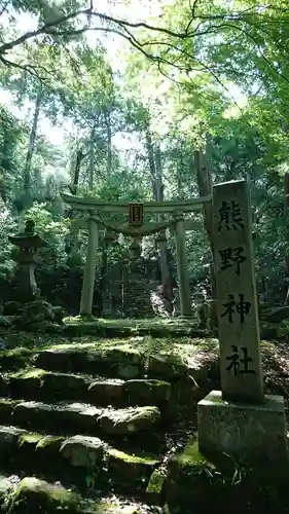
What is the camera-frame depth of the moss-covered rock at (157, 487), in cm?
256.6
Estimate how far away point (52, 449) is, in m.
2.971
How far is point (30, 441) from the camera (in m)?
3.078
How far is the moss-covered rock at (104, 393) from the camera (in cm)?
353.9
